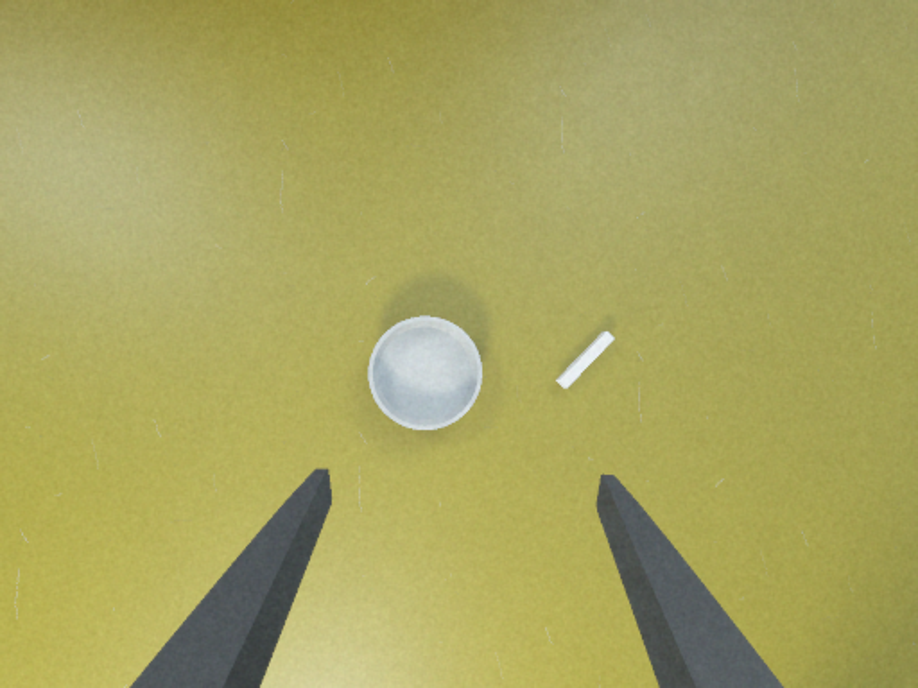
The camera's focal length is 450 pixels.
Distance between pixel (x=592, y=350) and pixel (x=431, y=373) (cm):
15.2 cm
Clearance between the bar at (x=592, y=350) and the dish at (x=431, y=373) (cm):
7.5 cm
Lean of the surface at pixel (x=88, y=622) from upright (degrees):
90 deg
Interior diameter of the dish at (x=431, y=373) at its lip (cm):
9.0 cm
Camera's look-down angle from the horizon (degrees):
81 deg
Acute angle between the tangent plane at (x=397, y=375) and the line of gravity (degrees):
90 deg
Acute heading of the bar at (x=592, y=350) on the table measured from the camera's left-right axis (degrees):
44 deg
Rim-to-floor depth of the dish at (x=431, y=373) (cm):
1.7 cm
